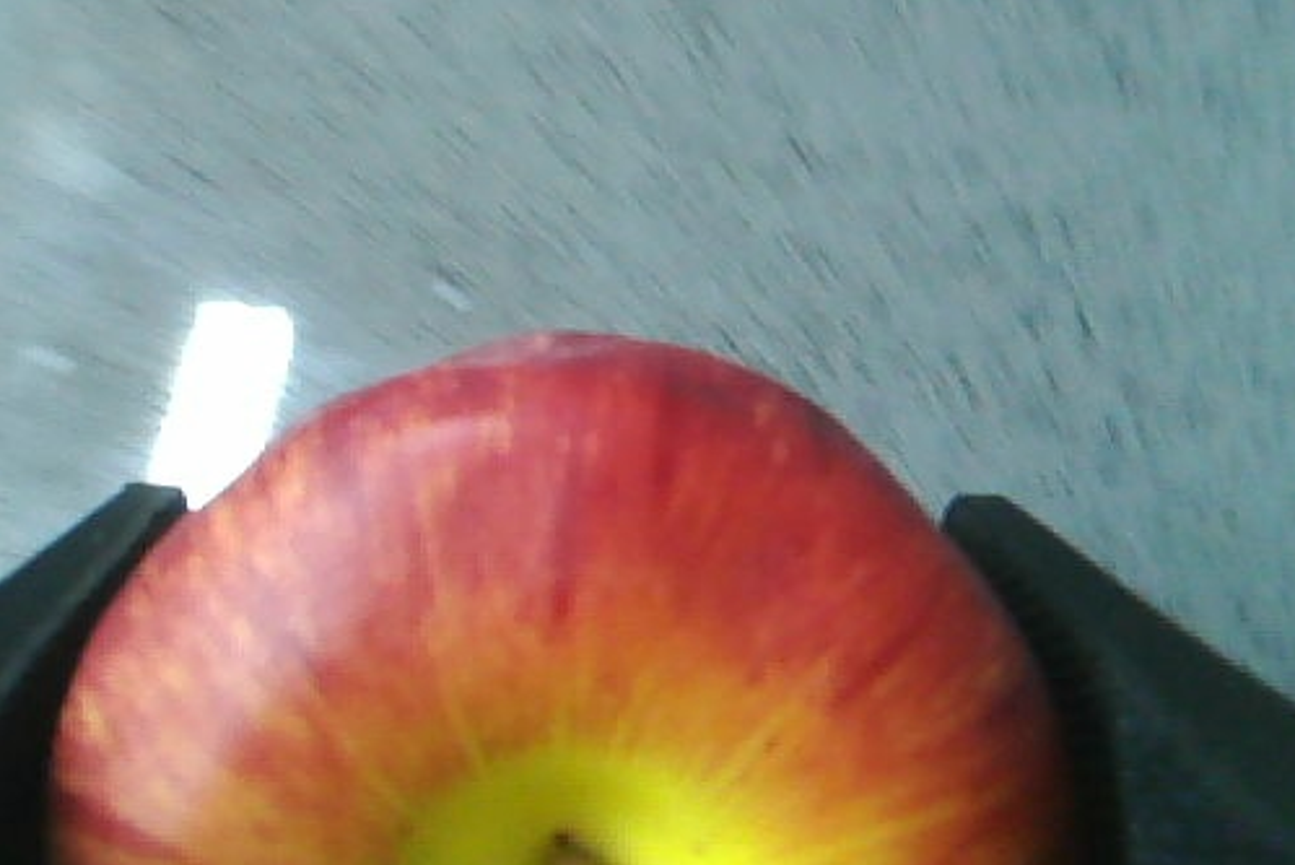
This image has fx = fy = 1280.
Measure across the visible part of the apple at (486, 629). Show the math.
Actual size ~ 6.2 cm
Edge pixels: (97, 629), (1013, 629)
Size in pixels = 1013 - 97 = 916 px
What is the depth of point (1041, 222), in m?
0.28
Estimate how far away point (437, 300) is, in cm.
29.8
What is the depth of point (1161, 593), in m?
0.25
